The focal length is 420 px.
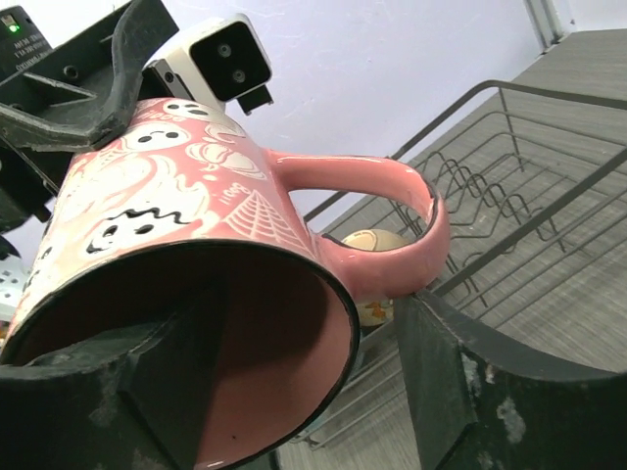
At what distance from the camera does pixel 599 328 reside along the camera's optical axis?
1.083 feet

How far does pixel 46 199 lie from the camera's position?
303 millimetres

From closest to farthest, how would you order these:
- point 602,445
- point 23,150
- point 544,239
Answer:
point 602,445
point 23,150
point 544,239

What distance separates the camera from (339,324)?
124 millimetres

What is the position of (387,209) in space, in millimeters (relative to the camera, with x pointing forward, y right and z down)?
(652, 114, -40)

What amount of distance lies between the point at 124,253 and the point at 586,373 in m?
0.083

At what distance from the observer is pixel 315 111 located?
2.331 ft

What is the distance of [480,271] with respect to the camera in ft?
1.468

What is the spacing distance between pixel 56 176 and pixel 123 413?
0.159 meters

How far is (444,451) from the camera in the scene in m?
0.091

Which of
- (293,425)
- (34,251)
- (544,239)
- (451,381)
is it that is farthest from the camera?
(34,251)

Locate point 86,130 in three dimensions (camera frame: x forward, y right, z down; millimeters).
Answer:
(136, -73, -34)

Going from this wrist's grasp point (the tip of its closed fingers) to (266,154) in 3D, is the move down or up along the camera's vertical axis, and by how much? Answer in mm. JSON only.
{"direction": "up", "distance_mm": 47}

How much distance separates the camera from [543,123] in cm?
53.8

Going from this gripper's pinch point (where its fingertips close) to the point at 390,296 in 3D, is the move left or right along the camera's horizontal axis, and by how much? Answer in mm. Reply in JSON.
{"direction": "right", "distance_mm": 25}

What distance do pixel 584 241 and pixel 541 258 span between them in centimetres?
4.0

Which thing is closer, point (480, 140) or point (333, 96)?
point (480, 140)

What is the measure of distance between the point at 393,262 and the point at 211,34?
21.0 centimetres

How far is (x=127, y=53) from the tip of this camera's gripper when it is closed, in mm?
123

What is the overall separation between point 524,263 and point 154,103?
37.4cm

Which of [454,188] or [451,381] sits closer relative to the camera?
[451,381]

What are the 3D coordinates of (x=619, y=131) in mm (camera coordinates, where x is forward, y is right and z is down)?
(472, 345, -117)

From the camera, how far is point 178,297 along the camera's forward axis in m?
0.116

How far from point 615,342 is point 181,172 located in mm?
345

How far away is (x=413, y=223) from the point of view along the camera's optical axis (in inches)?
22.48

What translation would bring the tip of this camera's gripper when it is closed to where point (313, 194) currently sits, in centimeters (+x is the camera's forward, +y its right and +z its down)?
(63.1, 0.3, -9.2)
